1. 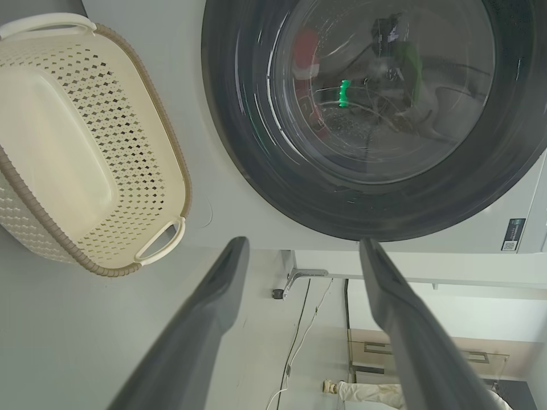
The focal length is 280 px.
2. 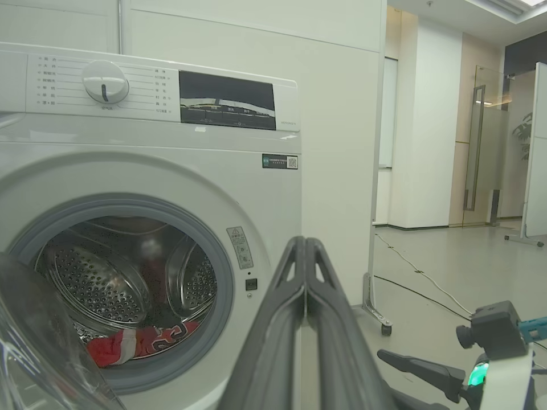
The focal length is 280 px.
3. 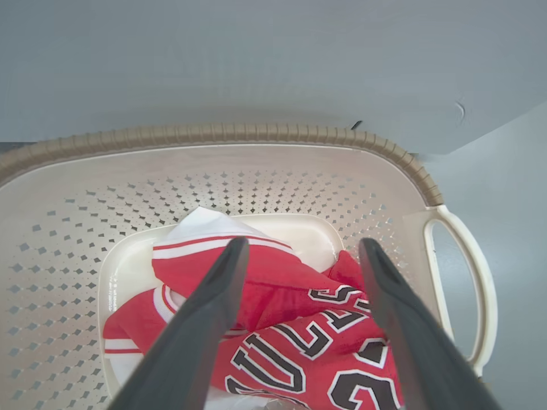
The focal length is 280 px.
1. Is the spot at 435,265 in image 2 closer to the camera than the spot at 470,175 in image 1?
no
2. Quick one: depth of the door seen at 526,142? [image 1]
roughly 28.6cm
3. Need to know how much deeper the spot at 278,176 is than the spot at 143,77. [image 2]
roughly 8.8cm
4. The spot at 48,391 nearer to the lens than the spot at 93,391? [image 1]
yes
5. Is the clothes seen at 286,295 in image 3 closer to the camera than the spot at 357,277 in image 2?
yes
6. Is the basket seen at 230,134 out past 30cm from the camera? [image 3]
no
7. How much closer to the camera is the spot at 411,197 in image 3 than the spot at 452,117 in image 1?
18.8cm
